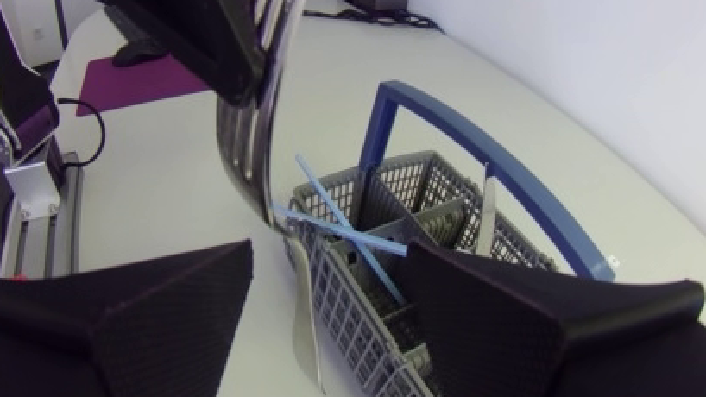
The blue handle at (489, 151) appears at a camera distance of 21 cm.
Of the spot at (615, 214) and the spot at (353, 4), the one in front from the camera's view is the spot at (615, 214).
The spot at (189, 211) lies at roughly 44 cm from the camera.
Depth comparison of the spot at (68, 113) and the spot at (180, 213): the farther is the spot at (68, 113).
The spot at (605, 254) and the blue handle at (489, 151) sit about 38 cm from each other.
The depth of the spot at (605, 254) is 46 cm.
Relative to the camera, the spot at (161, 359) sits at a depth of 7 cm.
